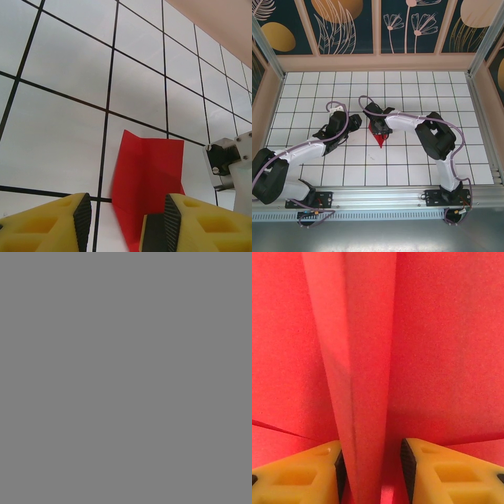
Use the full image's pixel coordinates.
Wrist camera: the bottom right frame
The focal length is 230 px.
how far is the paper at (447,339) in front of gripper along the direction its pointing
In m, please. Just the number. 0.012
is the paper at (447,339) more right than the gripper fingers Yes.
